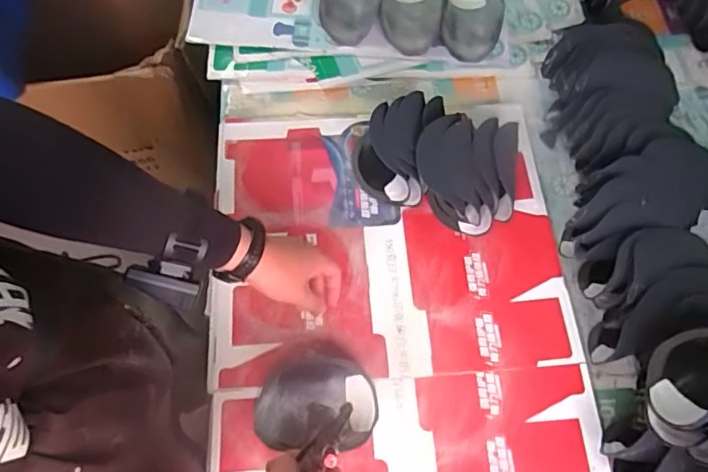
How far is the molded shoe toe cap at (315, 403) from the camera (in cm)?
64.2
